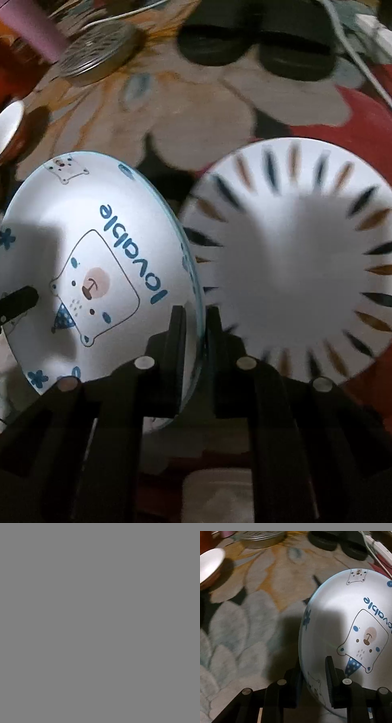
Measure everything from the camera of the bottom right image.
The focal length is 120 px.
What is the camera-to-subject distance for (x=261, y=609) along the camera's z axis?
0.200 m

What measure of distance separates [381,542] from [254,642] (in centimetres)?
76.2

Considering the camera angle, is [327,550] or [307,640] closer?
[307,640]

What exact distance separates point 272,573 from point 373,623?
20.6cm

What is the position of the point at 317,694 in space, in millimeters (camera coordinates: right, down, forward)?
(18, 61, 95)

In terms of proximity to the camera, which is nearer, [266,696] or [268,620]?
[266,696]

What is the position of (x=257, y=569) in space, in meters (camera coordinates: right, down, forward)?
(-0.087, -0.121, 0.227)

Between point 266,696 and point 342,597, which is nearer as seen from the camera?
point 266,696

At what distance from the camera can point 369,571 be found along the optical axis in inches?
4.56

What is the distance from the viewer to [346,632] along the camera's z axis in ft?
0.427

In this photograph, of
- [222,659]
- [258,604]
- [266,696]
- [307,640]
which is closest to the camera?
[266,696]

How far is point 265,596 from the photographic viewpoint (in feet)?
0.683

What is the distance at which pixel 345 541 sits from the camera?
0.266 m

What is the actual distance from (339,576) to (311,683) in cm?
11.2

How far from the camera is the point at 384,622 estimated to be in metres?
0.135

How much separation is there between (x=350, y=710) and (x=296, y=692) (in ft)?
0.125

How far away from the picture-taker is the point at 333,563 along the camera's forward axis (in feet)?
0.856

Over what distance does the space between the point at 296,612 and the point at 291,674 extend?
0.430ft

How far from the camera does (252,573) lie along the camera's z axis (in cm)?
22.2

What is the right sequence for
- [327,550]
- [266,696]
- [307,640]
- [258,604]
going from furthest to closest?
[327,550], [258,604], [307,640], [266,696]

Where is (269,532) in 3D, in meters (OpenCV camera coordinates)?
(-0.078, -0.234, 0.226)

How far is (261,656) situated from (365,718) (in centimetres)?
16.3

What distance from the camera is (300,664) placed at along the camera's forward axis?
95 millimetres
